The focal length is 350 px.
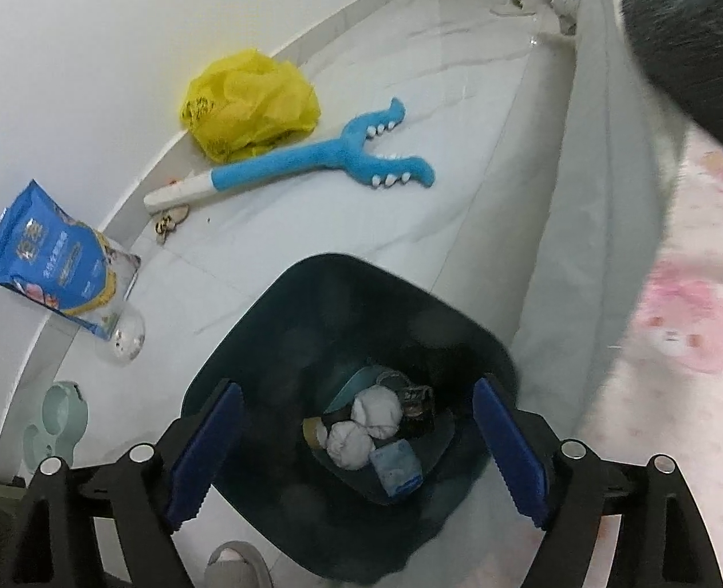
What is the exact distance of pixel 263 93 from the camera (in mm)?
680

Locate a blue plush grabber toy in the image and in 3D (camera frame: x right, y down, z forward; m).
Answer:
(312,167), at (-0.105, -0.271, 0.717)

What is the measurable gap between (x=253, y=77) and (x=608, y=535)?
90.9 cm

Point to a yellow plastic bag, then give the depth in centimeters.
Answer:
(249,104), 68.1 centimeters

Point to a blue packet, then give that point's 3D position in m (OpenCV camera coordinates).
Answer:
(396,466), at (0.049, 0.234, 0.437)

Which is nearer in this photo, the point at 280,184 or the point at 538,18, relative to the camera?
the point at 280,184

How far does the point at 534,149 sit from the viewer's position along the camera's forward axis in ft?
2.220

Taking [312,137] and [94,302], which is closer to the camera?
[94,302]

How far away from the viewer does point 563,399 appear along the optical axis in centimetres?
14.4

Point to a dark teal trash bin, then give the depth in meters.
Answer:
[265, 333], 0.313 meters

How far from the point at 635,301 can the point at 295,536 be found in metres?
0.266

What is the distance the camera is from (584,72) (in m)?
0.390

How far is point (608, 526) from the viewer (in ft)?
0.241

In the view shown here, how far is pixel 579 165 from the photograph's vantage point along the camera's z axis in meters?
0.277

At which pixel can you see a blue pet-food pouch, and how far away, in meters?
(58, 259), 0.497 meters

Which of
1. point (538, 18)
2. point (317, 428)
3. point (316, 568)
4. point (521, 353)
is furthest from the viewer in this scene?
point (538, 18)

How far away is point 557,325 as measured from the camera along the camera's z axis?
0.191 meters

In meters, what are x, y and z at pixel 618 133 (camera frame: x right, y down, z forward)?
(0.198, -0.121, 0.195)

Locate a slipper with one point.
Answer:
(237, 585)

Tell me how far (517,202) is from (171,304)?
2.368 feet

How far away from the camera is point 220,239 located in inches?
27.45

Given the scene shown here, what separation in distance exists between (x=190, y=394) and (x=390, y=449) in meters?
0.287

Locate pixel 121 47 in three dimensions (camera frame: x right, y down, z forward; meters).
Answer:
(-0.518, -0.528, 0.484)
